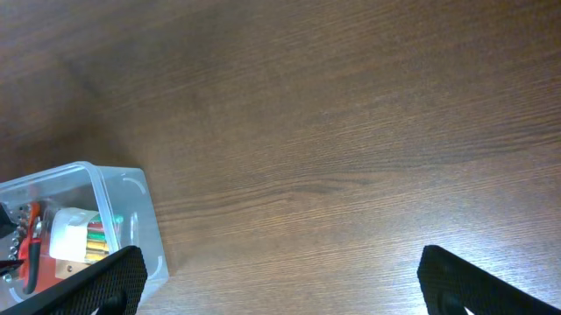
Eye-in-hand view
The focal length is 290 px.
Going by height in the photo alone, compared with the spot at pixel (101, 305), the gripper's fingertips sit higher.
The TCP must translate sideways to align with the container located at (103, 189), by 7.4in left.
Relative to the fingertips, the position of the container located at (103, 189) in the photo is higher.
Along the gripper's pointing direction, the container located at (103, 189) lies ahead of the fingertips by 7.3in.
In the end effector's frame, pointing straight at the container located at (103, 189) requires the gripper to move down.
